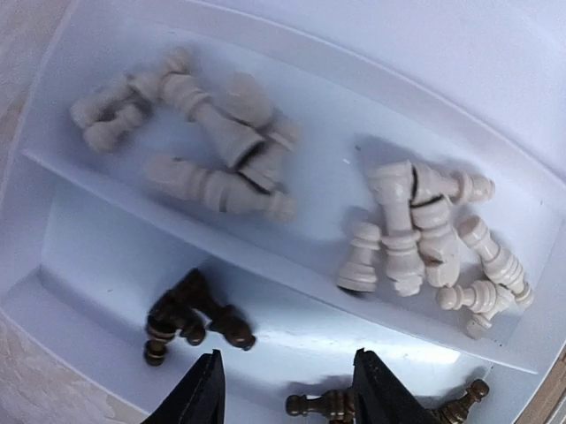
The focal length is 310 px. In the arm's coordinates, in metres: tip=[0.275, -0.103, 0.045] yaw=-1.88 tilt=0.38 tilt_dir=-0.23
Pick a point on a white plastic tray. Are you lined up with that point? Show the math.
White plastic tray: pixel (93, 246)
Where the gripper would land: (289, 319)
Error right in the image ≈ -0.098 m
Error up in the image ≈ 0.033 m
Image right, in the arm's axes = (cos(yaw), sin(yaw)) = (cos(-1.88), sin(-1.88)) = (-0.304, -0.953)
Image up, in the arm's axes = (-sin(yaw), cos(yaw)) = (0.953, -0.304)
Move = error right × image right + error up × image up = -0.098 × (-0.304, -0.953) + 0.033 × (0.953, -0.304) = (0.061, 0.083) m
Goal = tip + move = (0.275, -0.103) + (0.061, 0.083) = (0.336, -0.020) m
Distance to move = √(0.061² + 0.083²) = 0.103 m
Lined up (within 0.02 m)? 0.103 ≥ 0.02, so no
